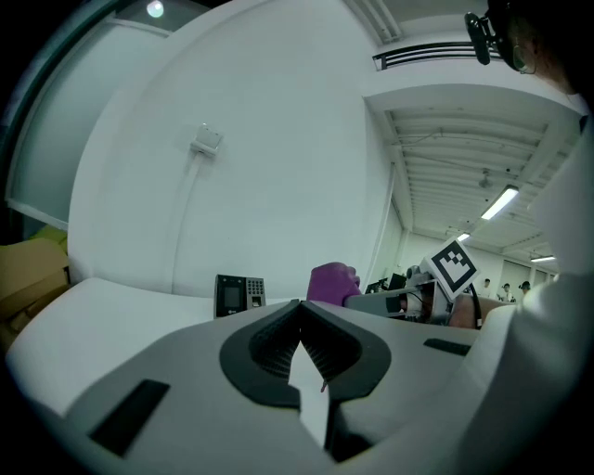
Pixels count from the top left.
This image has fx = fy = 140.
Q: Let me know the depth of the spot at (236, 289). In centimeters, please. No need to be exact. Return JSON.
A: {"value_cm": 38}
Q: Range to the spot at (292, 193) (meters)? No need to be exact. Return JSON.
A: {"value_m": 0.64}
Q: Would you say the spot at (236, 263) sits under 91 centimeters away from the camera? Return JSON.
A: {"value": true}
